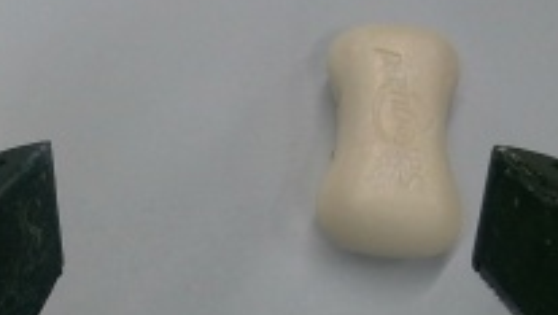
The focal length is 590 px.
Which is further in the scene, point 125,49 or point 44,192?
point 125,49

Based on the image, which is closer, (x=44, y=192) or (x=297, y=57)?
(x=44, y=192)

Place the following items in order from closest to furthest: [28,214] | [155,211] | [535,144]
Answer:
[28,214], [155,211], [535,144]

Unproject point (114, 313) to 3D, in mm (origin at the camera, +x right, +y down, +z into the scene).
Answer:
(-61, 58, 209)

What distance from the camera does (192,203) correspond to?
0.751 feet

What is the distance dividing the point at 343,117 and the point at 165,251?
84mm

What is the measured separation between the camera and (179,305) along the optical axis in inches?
8.32

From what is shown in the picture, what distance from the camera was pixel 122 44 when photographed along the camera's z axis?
258mm

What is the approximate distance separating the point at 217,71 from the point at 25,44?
8.7 centimetres

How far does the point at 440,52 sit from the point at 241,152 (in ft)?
0.28

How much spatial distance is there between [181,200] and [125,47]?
0.08 m

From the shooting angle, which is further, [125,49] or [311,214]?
[125,49]

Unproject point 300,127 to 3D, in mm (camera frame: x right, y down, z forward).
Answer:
(8, -12, 245)

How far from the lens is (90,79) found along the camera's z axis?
0.25 m

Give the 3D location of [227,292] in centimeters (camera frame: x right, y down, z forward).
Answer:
(-1.9, 5.0, 21.5)

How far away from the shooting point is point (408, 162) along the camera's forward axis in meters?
0.21

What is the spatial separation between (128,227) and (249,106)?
71 millimetres

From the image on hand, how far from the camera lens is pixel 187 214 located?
0.23 meters

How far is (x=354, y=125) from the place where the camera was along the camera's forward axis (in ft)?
0.71

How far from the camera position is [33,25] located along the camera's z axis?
0.26 m

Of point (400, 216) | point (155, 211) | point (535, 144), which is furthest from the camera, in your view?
point (535, 144)

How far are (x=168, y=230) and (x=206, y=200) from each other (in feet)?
0.06

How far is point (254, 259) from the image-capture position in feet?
0.72
